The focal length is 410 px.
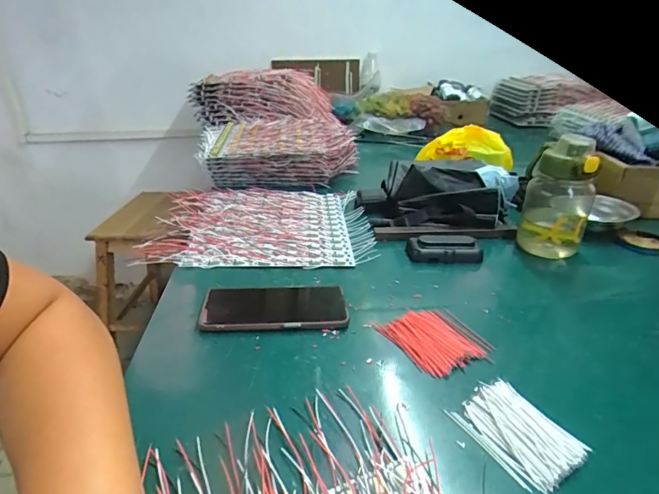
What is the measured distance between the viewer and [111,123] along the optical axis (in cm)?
143.3

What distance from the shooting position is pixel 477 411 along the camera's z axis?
35.3cm

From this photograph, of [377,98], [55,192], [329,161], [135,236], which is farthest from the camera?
[55,192]

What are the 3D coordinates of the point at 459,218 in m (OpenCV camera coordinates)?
(0.206, -0.046, 0.651)

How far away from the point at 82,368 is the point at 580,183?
0.61 metres

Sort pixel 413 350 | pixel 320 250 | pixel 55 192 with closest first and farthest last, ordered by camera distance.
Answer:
pixel 413 350 → pixel 320 250 → pixel 55 192

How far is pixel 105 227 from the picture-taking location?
44.98 inches

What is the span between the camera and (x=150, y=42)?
1.31 meters

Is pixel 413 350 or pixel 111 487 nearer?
pixel 111 487

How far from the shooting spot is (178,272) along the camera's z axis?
1.864ft

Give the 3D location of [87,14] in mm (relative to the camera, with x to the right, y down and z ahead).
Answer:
(-759, -730, 1289)

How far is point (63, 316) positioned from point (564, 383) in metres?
0.43

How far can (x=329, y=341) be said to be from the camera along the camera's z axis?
43.8 centimetres

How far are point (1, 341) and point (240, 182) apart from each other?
2.060ft

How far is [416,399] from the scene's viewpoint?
1.224 ft

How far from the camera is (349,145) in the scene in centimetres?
85.7

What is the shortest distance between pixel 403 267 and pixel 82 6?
136.0cm

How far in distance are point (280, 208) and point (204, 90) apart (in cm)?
62.3

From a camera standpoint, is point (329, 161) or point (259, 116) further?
point (259, 116)

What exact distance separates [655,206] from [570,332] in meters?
0.42

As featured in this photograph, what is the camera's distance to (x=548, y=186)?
0.59 meters

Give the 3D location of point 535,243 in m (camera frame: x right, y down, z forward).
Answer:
(0.309, -0.006, 0.618)

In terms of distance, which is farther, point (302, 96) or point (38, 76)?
point (38, 76)
